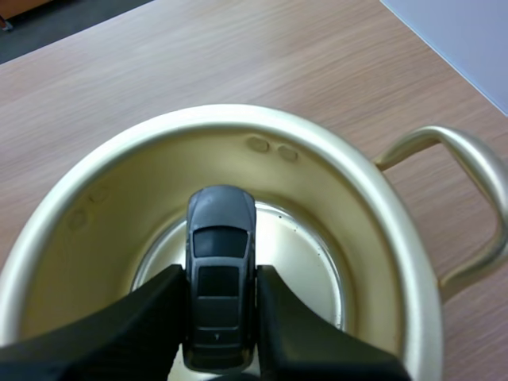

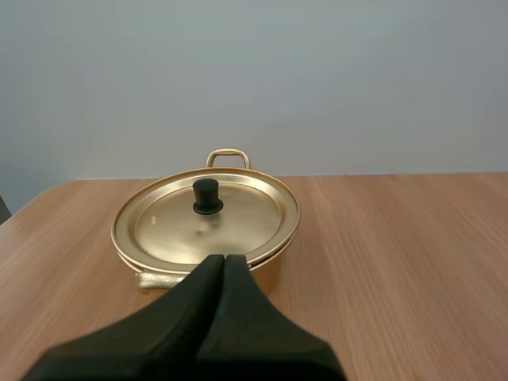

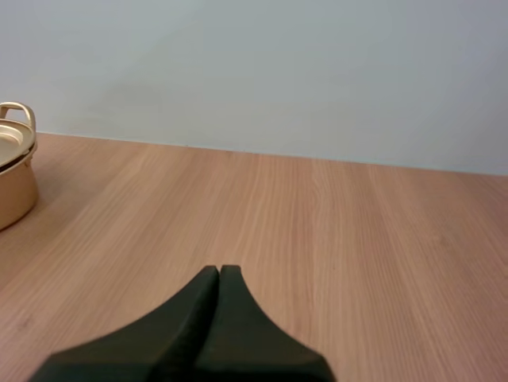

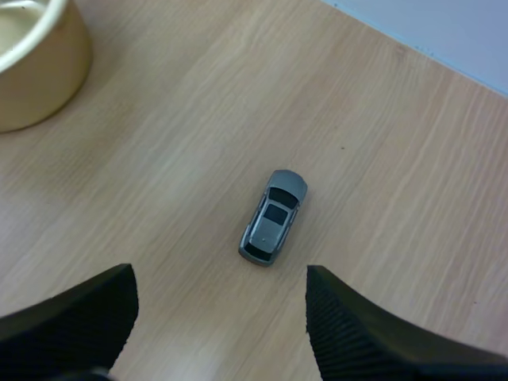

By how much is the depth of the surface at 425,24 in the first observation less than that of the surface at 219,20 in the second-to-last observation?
16.1 cm
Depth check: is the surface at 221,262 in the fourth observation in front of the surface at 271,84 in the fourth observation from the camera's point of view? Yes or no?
yes
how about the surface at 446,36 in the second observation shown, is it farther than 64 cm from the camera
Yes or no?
no
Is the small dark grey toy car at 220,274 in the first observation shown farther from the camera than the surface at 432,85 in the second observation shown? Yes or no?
no
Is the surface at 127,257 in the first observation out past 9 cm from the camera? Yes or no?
yes
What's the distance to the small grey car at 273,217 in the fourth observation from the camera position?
19.5 cm
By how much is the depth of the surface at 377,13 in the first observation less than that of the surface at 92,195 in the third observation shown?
13.2 cm
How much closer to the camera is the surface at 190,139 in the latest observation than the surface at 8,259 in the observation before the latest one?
5.6 cm
